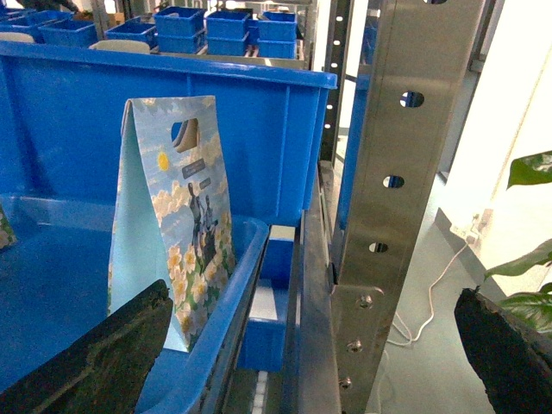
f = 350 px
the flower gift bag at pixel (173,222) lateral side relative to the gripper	Left
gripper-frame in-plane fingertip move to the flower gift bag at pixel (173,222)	Left 8 cm and down 4 cm
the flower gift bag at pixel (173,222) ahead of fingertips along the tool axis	10 cm
